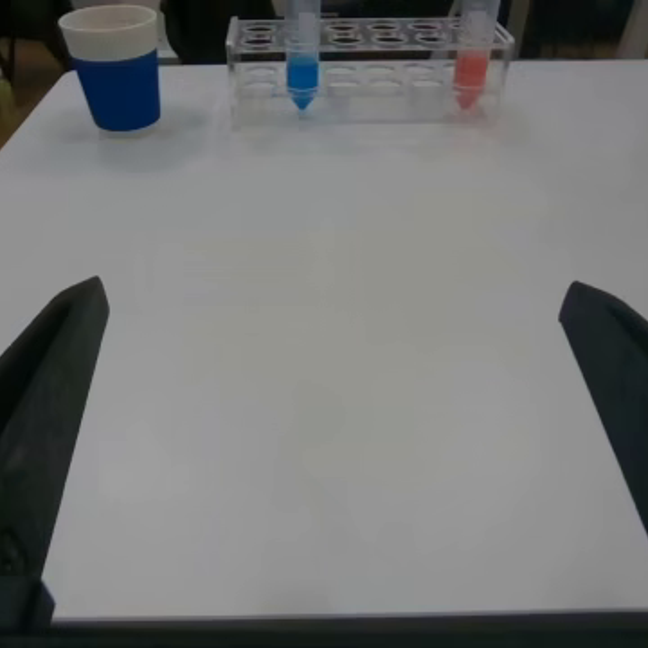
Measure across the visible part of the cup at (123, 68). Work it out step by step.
True span ≈ 6.4 cm
Edges: (75, 70), (156, 68)
Span in the image = √((156 - 75)² + (70 - 68)²) = 81 px
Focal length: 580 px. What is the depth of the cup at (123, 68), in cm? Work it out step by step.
Distance = focal length × true span / span in the image = 580 × 6.4 / 81 = 45.8 cm
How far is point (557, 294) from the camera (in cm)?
34.4
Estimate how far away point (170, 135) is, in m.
0.50
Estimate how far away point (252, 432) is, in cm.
27.2
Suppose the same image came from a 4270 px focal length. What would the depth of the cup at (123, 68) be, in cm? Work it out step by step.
Distance = focal length × true span / span in the image = 4270 × 6.4 / 81 = 337.4 cm
